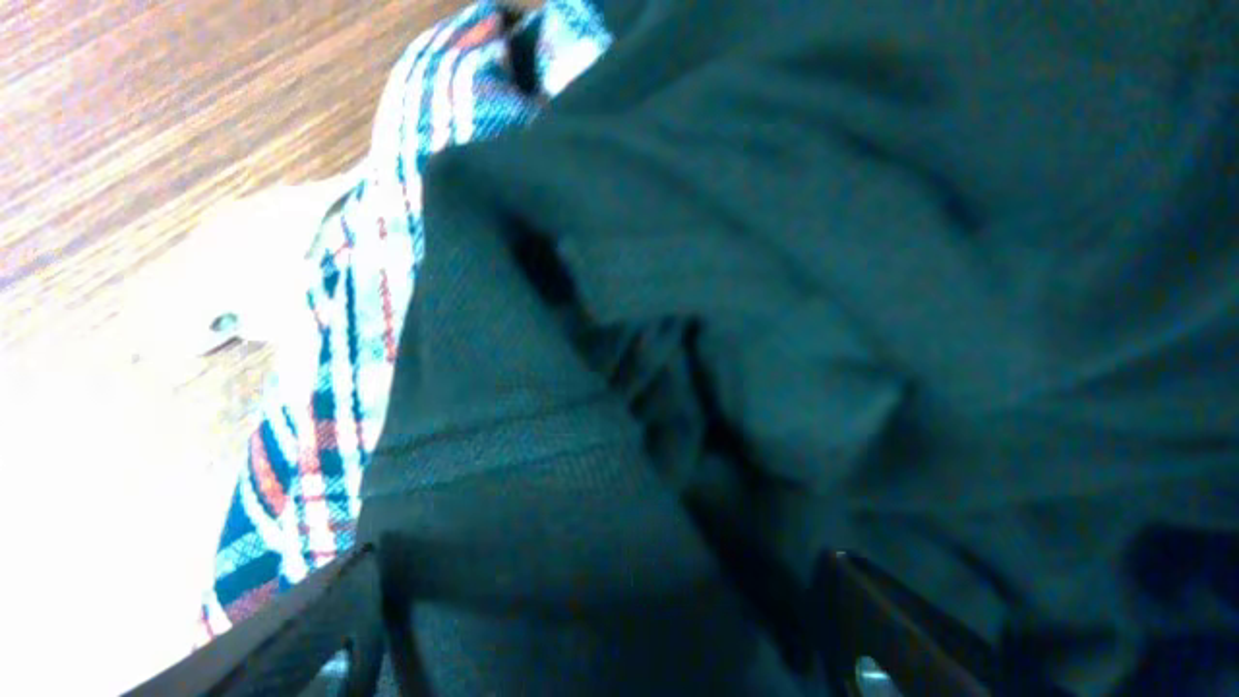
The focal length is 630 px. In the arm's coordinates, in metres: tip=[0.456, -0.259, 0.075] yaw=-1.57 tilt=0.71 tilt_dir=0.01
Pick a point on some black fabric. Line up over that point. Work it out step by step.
Black fabric: pixel (755, 173)
Spot straight below the gripper: (612, 577)
Gap right in the picture: about 0.018 m
Gap up in the picture: about 0.050 m
Picture right, in the arm's axes = (cos(yaw), sin(yaw)) = (cos(-1.57), sin(-1.57)) = (0.001, -1.000)
Picture up, in the arm's axes = (-sin(yaw), cos(yaw)) = (1.000, 0.001)
Move = gap right * picture right + gap up * picture up = 0.018 * (0.001, -1.000) + 0.050 * (1.000, 0.001) = (0.050, -0.018) m
Target = tip + move = (0.456, -0.259) + (0.050, -0.018) = (0.506, -0.277) m
Length of the move = sqrt(0.050^2 + (-0.018)^2) = 0.053 m
Lined up before moving (within 0.02 m)? 0.053 >= 0.02, so no
